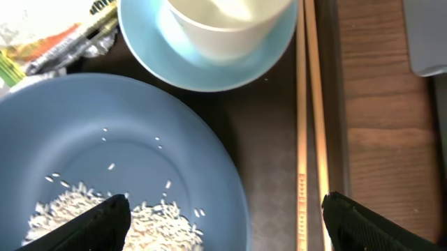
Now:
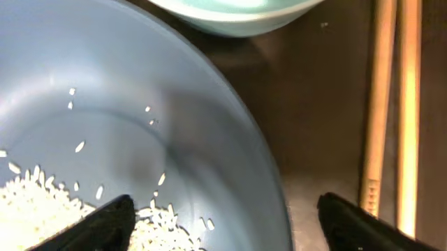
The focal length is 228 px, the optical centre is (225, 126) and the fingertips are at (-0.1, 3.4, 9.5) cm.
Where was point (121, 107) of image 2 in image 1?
[139, 138]
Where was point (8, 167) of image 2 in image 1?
[60, 184]
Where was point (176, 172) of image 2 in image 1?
[178, 179]
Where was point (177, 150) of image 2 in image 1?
[177, 164]
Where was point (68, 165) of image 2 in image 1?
[102, 179]
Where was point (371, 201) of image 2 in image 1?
[301, 187]
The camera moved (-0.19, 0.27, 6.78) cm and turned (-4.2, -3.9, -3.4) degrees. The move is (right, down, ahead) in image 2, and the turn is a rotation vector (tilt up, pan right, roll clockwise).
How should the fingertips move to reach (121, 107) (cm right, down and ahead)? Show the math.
Match in image 1: (139, 138)
Lens distortion: small
Corrected for the turn = (139, 138) rotated by (4.2, 3.9, 3.4) degrees = (156, 117)
Parallax in x = 156 - 121 = 35 px
Pixels from centre = 156 - 225 = -69 px
Depth = (focal length * move right - pixels from centre * move ahead) / parallax = (228 * (-0.19) - (-69) * 6.78) / 35 = (-43.32 - (-467.82)) / 35 = 424.5 / 35 = 12.1 cm
Right of the camera = (x - centre x) * depth / focal length = (121 - 225) * 12.1 / 228 = -5.5 cm
Down from the camera = (y - centre y) * depth / focal length = (107 - 126) * 12.1 / 228 = -1.0 cm
Offset = (right, down, depth) - fingertips = (-5.5, -1.0, 12.1) - (-0.1, 3.4, 9.5) = (-5.4, -4.4, 2.6) cm
Between the fingers? no
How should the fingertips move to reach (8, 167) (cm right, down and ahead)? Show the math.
Match in image 1: (60, 184)
Lens distortion: small
Corrected for the turn = (60, 184) rotated by (4.2, 3.9, 3.4) degrees = (82, 156)
Parallax in x = 82 - 8 = 74 px
Pixels from centre = 82 - 225 = -143 px
Depth = (focal length * move right - pixels from centre * move ahead) / parallax = (228 * (-0.19) - (-143) * 6.78) / 74 = (-43.32 - (-969.54)) / 74 = 926.22 / 74 = 12.5 cm
Right of the camera ~ -12.1 cm
Down from the camera ~ 2.3 cm
Offset = (right, down, depth) - fingertips = (-12.1, 2.3, 12.5) - (-0.1, 3.4, 9.5) = (-12.0, -1.1, 3.0) cm
Between the fingers? no
